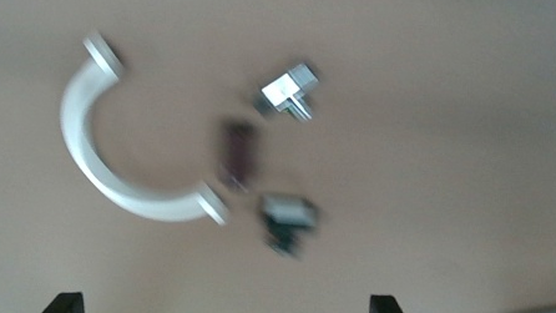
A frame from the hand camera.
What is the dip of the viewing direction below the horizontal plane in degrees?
61 degrees.
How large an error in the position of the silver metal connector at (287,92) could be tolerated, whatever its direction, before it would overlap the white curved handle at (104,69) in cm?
9 centimeters.
